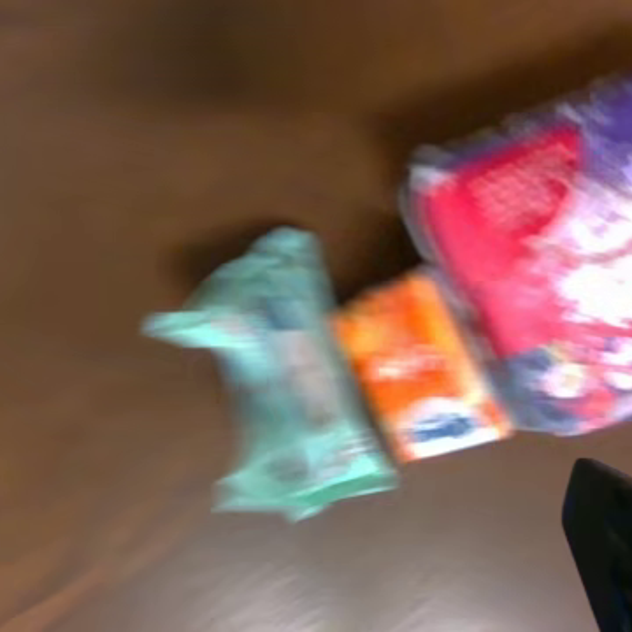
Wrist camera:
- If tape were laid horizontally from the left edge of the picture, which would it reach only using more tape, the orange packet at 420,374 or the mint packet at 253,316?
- the orange packet
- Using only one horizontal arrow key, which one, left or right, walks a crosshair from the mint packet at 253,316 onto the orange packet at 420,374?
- right
